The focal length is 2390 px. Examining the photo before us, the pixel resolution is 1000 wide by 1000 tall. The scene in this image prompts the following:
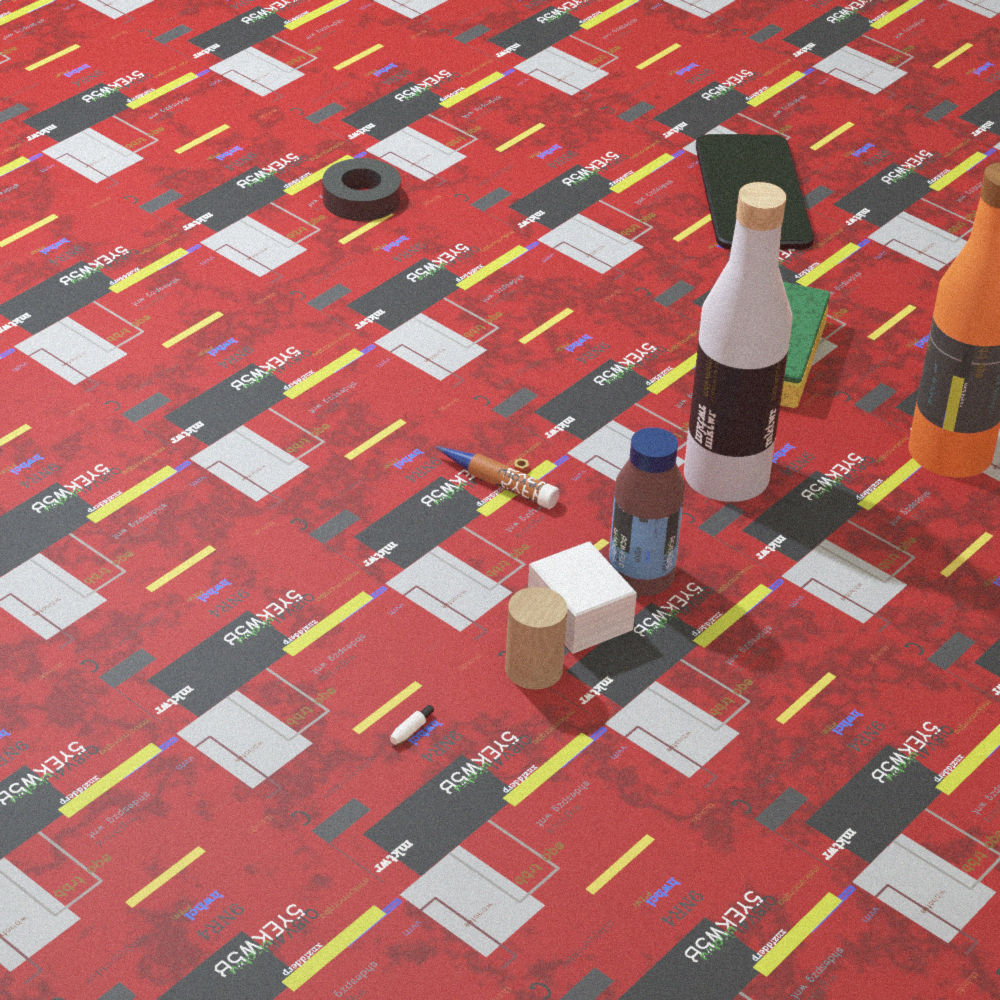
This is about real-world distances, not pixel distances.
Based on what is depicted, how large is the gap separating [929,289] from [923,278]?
0.015m

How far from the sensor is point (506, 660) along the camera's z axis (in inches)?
59.22

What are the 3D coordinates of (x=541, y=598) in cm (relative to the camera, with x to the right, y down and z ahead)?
(2.6, 6.1, 148.6)

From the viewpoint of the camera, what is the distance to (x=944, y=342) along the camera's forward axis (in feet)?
5.291

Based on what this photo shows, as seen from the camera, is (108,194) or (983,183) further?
(108,194)

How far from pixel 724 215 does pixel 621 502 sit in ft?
1.459

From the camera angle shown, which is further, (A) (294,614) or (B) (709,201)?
(B) (709,201)

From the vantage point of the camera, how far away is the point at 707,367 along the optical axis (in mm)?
1586

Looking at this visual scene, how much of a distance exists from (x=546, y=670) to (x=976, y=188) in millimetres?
691

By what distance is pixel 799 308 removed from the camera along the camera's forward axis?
5.809 ft

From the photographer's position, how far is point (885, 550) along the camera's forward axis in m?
1.613

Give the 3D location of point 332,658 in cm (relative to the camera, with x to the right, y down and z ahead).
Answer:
(-10.6, 10.0, 151.5)

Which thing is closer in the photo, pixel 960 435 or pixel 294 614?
pixel 294 614

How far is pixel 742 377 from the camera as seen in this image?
1575 millimetres

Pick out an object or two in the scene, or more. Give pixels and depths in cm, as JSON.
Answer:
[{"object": "block", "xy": [587, 595], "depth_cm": 151.6}, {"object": "bottle", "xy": [648, 513], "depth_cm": 152.3}]

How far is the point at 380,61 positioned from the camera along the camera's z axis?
2076mm

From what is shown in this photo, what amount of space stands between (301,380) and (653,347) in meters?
0.263

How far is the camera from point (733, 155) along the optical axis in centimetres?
196.7
